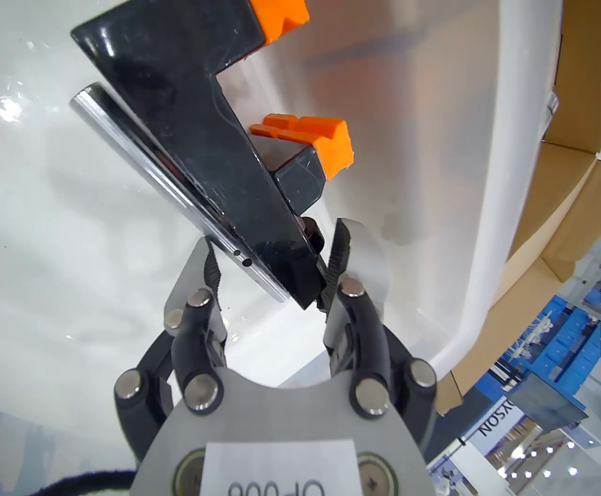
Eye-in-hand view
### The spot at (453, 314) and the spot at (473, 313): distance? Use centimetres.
1.1 centimetres

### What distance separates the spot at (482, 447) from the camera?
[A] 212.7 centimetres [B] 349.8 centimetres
[A] 212.7 centimetres

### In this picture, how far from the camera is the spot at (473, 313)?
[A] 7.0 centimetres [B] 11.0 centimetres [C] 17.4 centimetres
[B] 11.0 centimetres

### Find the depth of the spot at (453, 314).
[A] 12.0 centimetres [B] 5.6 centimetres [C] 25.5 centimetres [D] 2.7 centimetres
[A] 12.0 centimetres

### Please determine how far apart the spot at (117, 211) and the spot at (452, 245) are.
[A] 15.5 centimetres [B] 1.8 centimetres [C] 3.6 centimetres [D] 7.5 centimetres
[A] 15.5 centimetres

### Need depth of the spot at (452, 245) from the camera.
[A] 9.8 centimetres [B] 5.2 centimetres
[A] 9.8 centimetres

